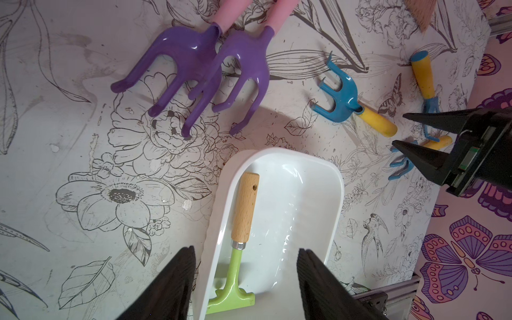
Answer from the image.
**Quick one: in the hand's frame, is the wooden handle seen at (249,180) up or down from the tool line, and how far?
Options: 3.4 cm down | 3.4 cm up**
3.4 cm down

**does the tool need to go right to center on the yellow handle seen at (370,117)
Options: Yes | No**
Yes

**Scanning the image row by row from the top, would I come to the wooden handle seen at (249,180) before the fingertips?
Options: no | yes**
yes

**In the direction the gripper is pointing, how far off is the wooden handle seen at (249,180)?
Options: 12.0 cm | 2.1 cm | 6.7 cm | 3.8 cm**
12.0 cm

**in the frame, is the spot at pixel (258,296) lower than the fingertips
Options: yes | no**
yes

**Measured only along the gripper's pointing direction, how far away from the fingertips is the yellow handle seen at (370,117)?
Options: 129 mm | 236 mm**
236 mm

